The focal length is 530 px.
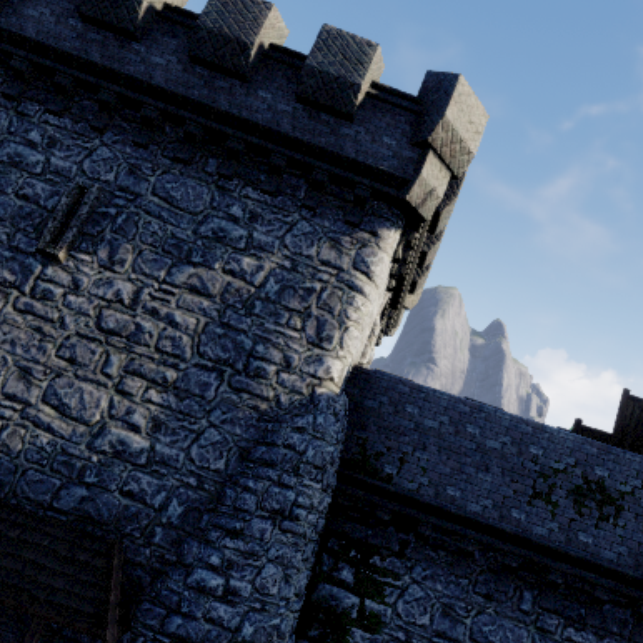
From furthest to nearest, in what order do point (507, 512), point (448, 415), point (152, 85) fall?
point (152, 85) → point (448, 415) → point (507, 512)

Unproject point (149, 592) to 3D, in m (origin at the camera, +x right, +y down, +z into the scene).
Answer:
(-3.15, 5.07, 10.10)

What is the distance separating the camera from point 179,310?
39.1 feet

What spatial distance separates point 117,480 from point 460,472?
23.3 feet

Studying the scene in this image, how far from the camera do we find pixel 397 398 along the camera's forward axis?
12.4 meters

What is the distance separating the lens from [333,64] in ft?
40.7

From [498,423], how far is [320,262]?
18.0 feet

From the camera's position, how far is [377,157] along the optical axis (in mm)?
12283

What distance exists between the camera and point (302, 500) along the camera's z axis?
34.0 ft

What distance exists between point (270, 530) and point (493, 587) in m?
5.21

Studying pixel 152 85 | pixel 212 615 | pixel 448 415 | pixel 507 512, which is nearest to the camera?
pixel 212 615

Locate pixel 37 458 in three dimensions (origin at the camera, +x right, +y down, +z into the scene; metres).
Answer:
(-5.42, 2.74, 11.15)

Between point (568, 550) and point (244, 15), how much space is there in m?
13.7

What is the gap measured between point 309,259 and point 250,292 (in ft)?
4.81

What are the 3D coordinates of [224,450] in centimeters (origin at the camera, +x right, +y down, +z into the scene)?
(-190, 264, 1099)

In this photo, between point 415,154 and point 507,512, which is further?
point 415,154

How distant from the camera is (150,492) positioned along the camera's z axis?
35.5 feet

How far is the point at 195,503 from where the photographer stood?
10705 mm

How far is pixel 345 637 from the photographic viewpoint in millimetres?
11287

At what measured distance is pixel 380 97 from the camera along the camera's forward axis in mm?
12643

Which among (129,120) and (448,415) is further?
(129,120)

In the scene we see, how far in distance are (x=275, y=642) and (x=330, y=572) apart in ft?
8.28

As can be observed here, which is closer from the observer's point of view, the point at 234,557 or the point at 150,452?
the point at 234,557
